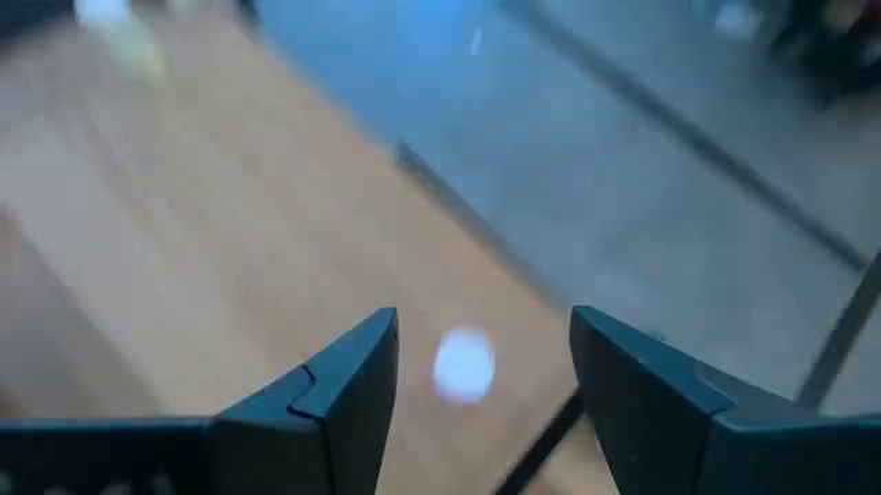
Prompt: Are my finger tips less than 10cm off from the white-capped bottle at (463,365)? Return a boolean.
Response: false

